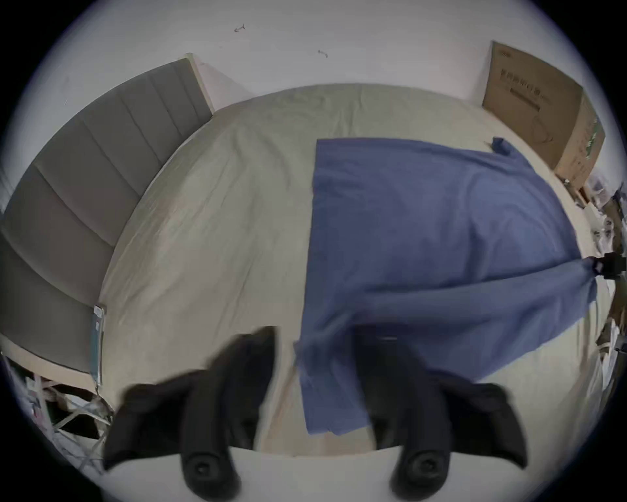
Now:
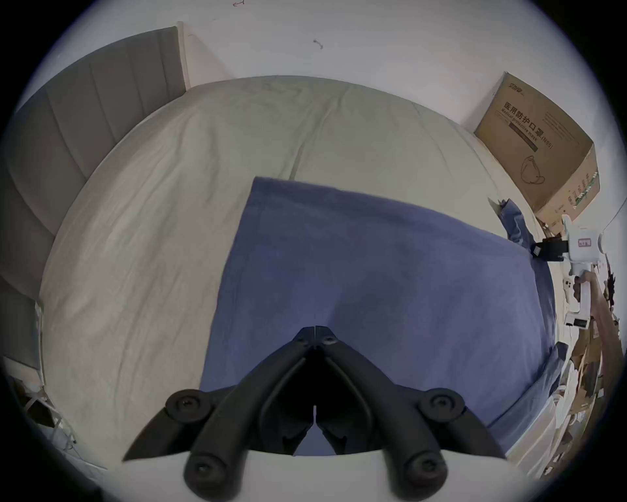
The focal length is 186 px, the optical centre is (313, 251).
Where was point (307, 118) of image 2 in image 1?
[340, 120]
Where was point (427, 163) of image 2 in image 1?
[445, 140]
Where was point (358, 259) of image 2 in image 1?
[411, 210]
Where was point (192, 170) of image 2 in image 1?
[262, 168]
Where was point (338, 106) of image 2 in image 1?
[360, 106]
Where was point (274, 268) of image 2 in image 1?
[355, 221]
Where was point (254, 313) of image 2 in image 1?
[348, 251]
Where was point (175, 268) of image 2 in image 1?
[273, 234]
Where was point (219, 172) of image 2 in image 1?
[288, 166]
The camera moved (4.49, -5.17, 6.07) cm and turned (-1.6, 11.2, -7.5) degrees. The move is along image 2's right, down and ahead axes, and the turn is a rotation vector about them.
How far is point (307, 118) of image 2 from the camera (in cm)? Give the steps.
In image 1: (340, 120)
Lens distortion: too large to triangulate
Estimated depth ≈ 30.2 cm
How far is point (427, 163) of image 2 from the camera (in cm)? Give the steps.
In image 1: (445, 140)
Lens distortion: too large to triangulate
Estimated depth ≈ 28.3 cm
